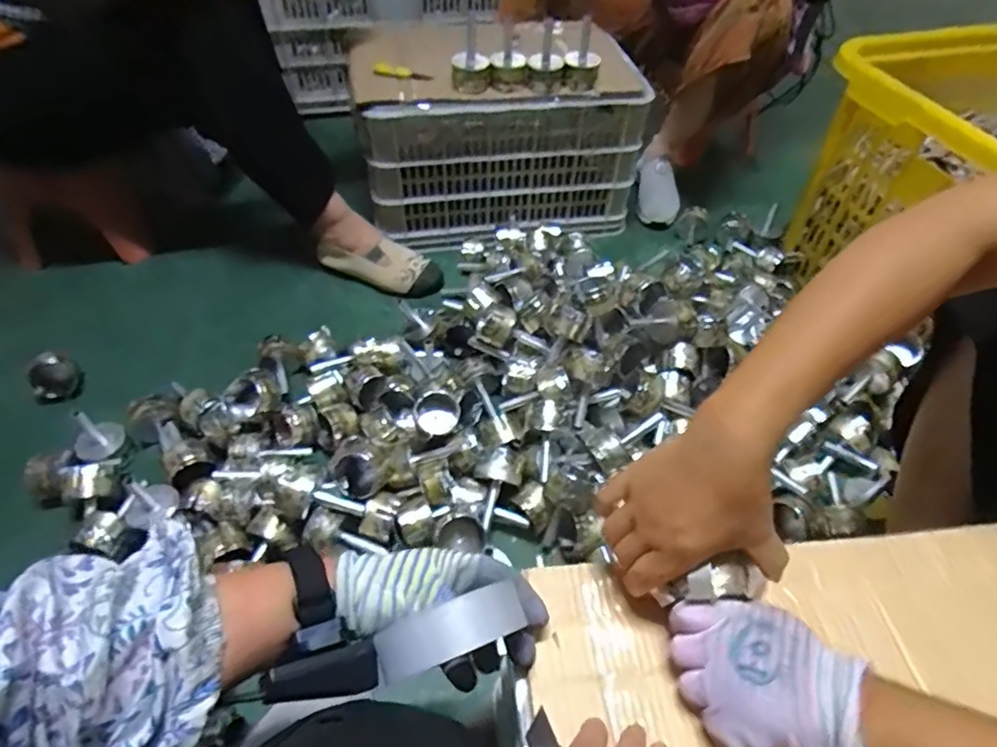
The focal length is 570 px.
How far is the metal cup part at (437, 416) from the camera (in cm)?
79.4
